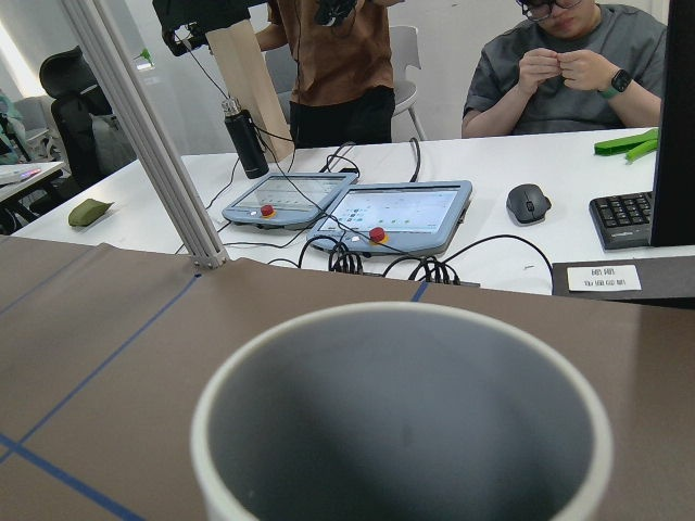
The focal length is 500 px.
Q1. What is the depth value of pixel (331,134)? Give it in inches.
A1. 68.7

Q2. What is the depth value of pixel (344,18)? Give it in inches.
A2. 56.8

Q3. What is the depth value of pixel (186,279)? Give it in inches.
A3. 34.0

